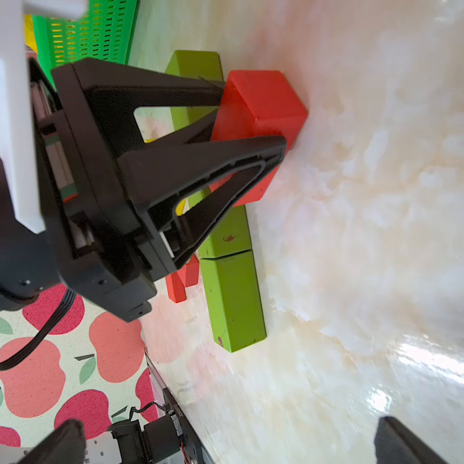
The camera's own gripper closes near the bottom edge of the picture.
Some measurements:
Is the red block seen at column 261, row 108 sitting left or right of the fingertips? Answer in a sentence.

To reach the red block seen at column 261, row 108, the hand has to go right.

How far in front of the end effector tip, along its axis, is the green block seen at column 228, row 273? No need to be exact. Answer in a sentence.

The approach depth from the fingertips to the green block seen at column 228, row 273 is about 12 cm.

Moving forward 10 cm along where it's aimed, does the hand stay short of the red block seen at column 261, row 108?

No.

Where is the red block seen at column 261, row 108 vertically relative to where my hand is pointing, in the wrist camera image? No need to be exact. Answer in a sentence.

Relative to where the jaws point in the wrist view, the red block seen at column 261, row 108 is 8 cm up.

